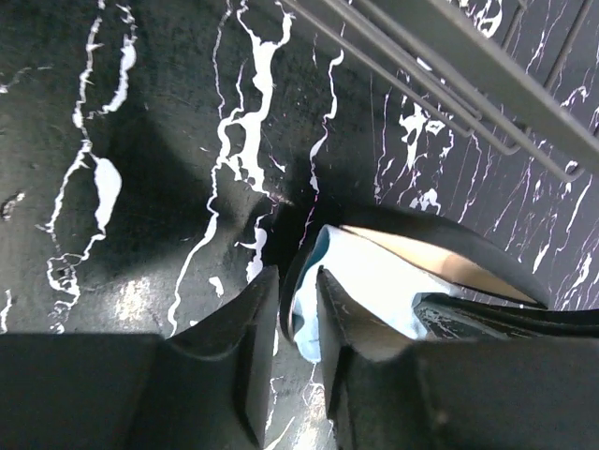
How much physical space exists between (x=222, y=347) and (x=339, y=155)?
135 millimetres

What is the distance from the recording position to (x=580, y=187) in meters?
0.345

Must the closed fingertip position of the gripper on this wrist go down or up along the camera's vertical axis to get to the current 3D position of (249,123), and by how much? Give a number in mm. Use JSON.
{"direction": "up", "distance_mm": 64}

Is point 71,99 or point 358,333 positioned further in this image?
point 71,99

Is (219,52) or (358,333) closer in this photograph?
(358,333)

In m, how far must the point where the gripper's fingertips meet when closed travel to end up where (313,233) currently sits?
0.047

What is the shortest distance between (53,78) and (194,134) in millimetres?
48

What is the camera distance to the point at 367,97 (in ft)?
0.600

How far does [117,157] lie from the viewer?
133 millimetres

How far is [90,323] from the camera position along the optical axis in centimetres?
14.7

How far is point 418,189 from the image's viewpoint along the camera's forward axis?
0.737 ft

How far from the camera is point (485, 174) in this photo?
25.7cm

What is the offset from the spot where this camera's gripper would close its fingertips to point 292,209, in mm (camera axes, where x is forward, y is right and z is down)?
(31, -2, -29)

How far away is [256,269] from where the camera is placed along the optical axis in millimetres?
181

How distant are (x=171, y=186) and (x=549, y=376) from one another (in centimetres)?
14.0

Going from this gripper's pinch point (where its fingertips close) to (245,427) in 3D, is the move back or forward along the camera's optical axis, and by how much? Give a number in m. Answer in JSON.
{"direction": "back", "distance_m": 0.082}

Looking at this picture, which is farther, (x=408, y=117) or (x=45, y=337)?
(x=408, y=117)

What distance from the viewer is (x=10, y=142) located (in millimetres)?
116

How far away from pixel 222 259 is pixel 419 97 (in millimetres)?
136

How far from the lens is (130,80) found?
0.419 ft

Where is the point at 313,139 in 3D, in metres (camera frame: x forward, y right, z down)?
(0.174, 0.006, -0.043)

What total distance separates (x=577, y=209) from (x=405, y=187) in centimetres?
25.2

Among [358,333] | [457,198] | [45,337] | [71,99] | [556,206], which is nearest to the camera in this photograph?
[45,337]

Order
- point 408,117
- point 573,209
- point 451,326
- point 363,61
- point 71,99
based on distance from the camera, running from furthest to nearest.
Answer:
point 573,209
point 451,326
point 408,117
point 363,61
point 71,99

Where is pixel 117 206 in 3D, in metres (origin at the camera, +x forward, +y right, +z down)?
(0.138, -0.070, -0.008)

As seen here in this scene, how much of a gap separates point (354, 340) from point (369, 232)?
0.102m

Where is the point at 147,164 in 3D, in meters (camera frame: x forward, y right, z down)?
(0.139, -0.059, -0.024)
